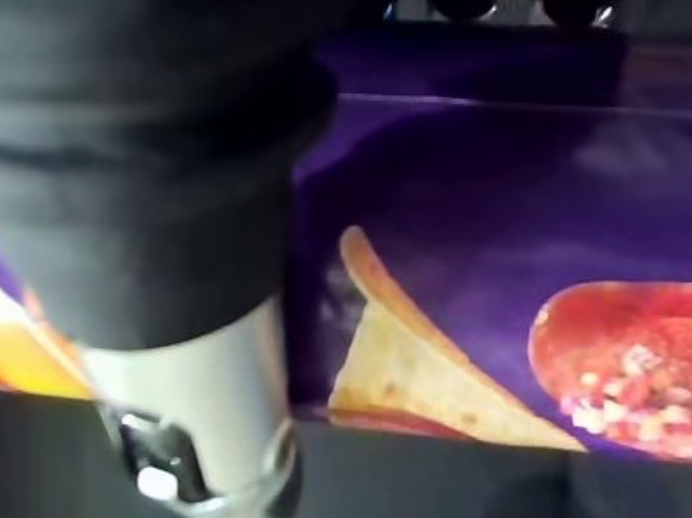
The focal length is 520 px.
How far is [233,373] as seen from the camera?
0.226 feet

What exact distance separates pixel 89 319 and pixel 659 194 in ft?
0.238

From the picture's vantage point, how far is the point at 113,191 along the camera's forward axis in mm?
50

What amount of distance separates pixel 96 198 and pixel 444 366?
2.06 inches

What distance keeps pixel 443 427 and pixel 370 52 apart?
59 millimetres

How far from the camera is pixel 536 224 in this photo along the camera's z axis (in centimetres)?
7.0

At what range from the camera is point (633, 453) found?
78 mm

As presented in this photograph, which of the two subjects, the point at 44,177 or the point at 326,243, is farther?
the point at 326,243

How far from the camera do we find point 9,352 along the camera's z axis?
9.0 centimetres

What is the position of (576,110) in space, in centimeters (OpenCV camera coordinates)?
(3.1, -2.0, 6.7)

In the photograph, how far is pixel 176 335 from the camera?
2.49 inches

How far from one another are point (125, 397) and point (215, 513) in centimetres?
2.5

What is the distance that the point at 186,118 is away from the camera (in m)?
0.050

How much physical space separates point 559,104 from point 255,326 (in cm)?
4.9

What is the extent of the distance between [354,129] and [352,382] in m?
0.038

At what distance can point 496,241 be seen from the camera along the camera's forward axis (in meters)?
0.072

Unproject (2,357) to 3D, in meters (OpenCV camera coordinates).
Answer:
(-0.057, 0.016, 0.090)

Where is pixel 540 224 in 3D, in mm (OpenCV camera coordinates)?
(27, -5, 70)

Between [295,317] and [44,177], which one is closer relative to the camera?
[44,177]

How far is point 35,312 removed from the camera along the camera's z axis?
0.280 feet
